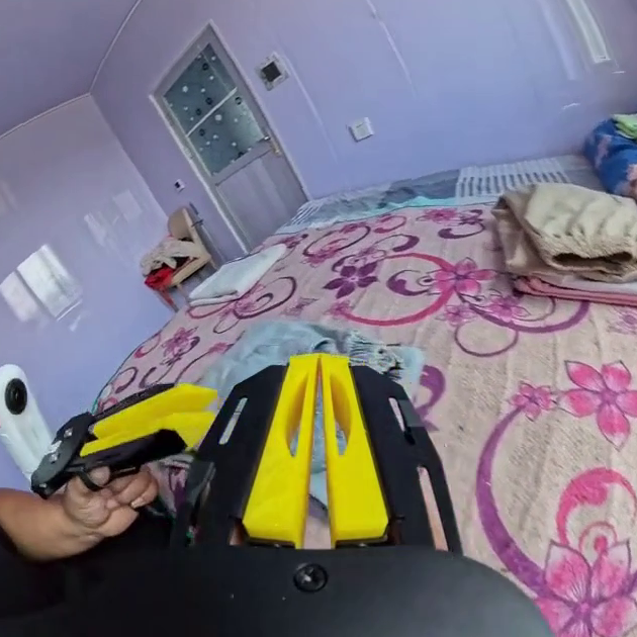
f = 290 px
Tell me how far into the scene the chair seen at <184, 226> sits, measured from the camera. Approximately 90 inches
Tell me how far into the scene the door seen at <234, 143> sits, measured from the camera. Approximately 66 inches
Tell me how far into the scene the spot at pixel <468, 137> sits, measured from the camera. Approximately 42 inches
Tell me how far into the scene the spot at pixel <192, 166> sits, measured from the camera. Approximately 75 inches
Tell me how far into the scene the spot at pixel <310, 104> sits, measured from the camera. Approximately 51 inches
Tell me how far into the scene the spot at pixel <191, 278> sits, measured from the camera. Approximately 92 inches
